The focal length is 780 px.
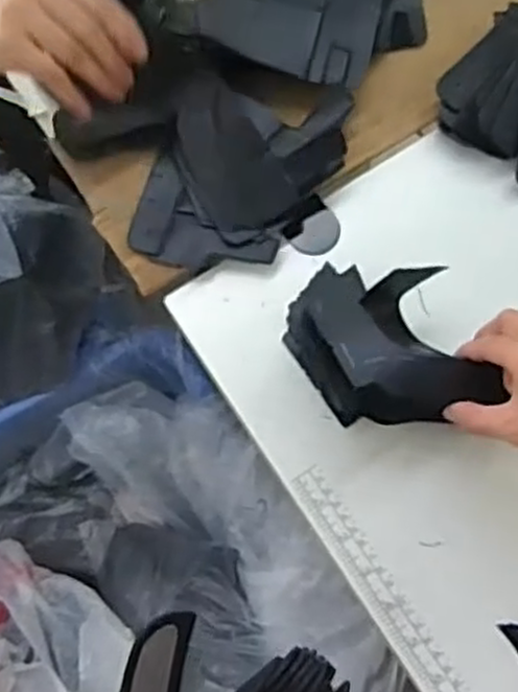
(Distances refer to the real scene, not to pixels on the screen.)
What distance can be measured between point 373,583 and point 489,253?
256 mm

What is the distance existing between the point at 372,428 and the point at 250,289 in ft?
0.448

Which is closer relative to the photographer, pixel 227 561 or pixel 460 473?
pixel 460 473

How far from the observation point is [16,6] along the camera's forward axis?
19.72 inches

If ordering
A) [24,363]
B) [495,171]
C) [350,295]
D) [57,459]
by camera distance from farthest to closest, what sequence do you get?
[57,459], [24,363], [495,171], [350,295]

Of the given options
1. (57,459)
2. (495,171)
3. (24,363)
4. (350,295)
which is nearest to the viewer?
(350,295)

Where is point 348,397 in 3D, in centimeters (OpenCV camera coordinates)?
(6.1, 3.5, 53.3)

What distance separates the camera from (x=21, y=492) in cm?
87.1

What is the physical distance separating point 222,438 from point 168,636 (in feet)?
1.451

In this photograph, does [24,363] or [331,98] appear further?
[24,363]

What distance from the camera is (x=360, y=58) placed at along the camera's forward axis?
0.600 m

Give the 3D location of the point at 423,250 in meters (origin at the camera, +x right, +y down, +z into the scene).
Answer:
(0.126, -0.073, 0.594)

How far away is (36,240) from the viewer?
2.328ft

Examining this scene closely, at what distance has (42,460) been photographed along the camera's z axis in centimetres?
85.7

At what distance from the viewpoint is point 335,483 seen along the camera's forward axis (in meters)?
0.545

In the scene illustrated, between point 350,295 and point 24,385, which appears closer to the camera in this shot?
point 350,295

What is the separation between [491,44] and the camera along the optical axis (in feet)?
1.973

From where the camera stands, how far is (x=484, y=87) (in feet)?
1.951

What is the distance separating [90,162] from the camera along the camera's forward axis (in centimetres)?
62.0

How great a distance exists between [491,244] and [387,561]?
0.807 feet

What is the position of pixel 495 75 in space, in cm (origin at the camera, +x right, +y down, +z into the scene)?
(18.2, -20.7, 59.4)

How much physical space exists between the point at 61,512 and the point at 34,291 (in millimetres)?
303

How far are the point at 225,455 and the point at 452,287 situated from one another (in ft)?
0.858
